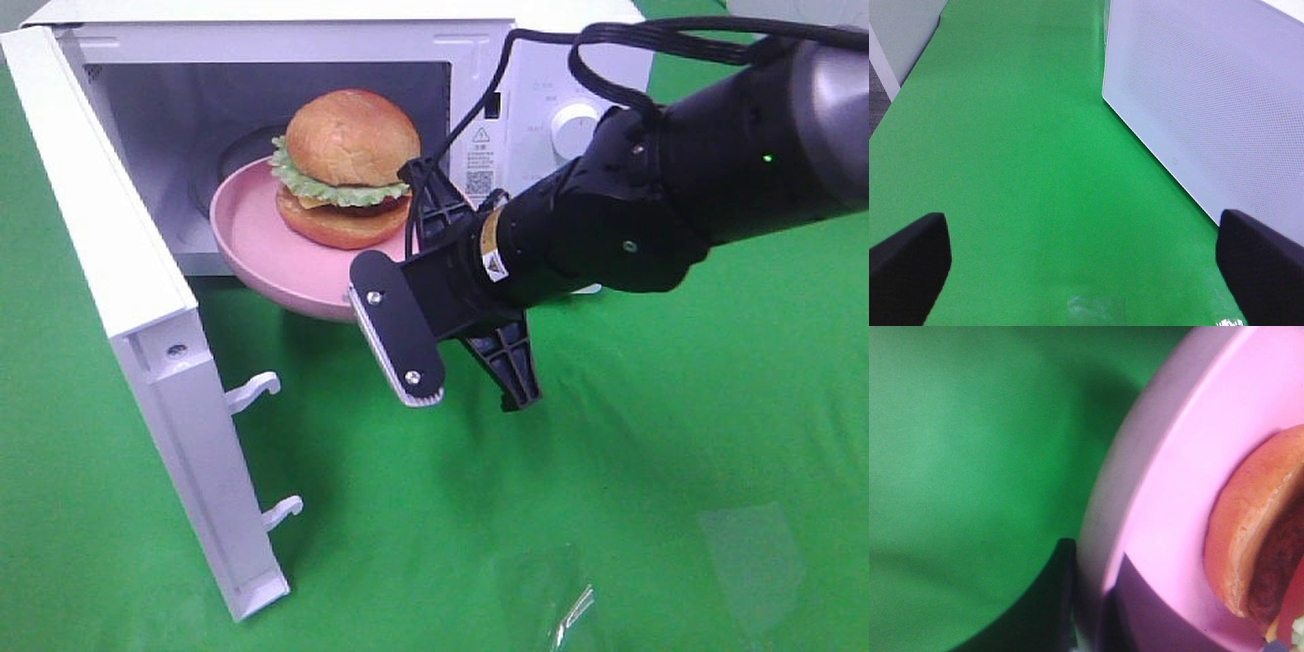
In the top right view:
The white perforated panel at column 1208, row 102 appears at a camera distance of 0.281 metres.
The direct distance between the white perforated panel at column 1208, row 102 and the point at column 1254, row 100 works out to 0.039 metres.
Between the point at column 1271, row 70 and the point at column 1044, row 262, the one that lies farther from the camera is the point at column 1044, row 262.
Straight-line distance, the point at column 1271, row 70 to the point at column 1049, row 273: 0.187 metres.
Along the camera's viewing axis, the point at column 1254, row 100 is 0.246 metres out.
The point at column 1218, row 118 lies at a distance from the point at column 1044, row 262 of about 0.154 metres.
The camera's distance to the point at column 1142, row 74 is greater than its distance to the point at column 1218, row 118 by 0.071 metres.
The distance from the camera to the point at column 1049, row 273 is 0.282 metres.
